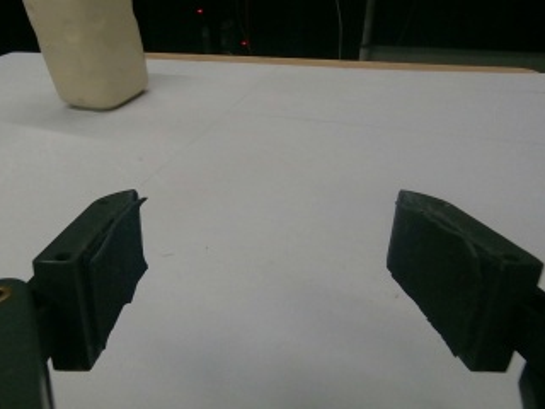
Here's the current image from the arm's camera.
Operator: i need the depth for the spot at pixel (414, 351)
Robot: 15.2 cm
